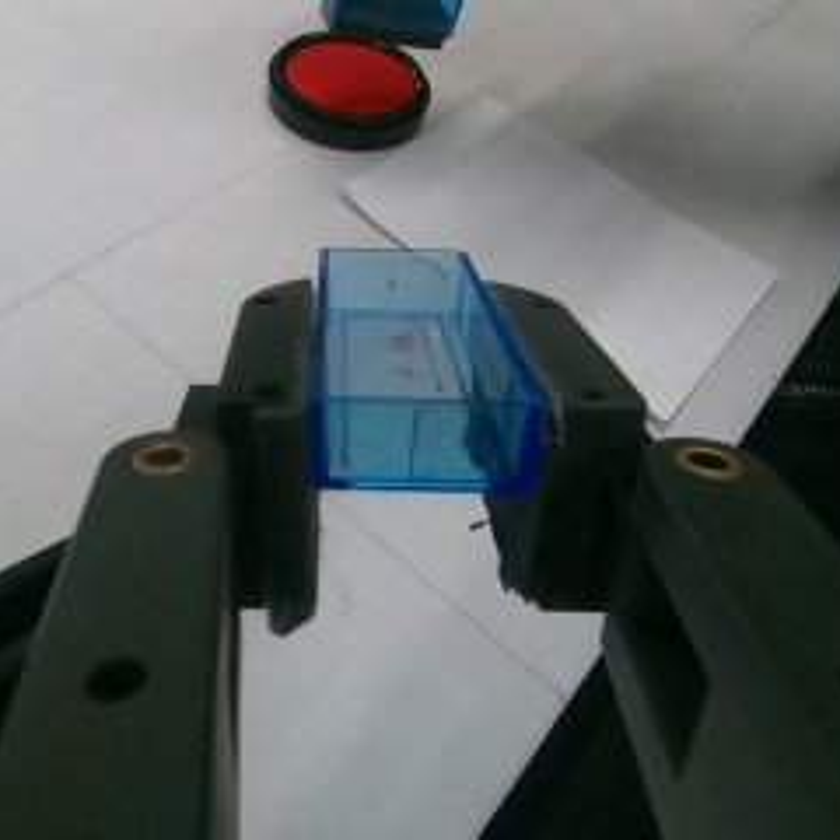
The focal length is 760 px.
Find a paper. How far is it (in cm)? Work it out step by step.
Pixel: (488, 190)
Edges: (419, 141), (723, 348)
Apparent size = √((723 − 419)² + (348 − 141)²) = 368 px
Physical size ≈ 14.5 cm
Depth = focal length × physical size ÷ apparent size = 760 × 14.5 ÷ 368 = 29.9 cm
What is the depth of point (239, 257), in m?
0.27
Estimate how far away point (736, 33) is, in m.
0.42
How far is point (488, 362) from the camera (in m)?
0.10
